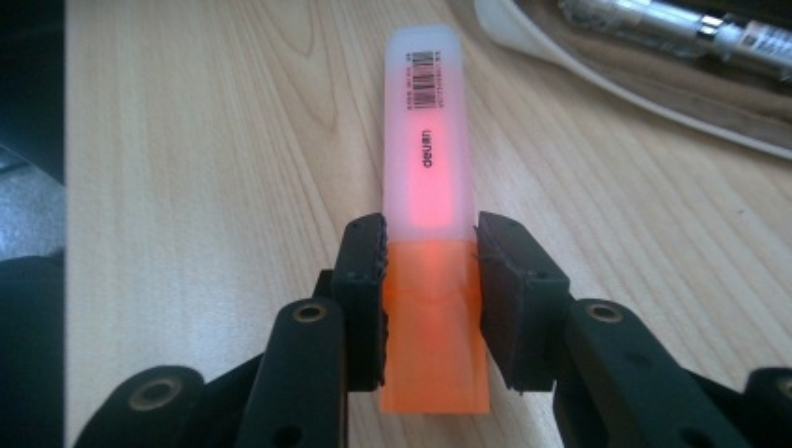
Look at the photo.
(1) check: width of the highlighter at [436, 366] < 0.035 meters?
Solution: Yes
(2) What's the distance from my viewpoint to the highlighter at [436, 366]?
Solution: 7.6 centimeters
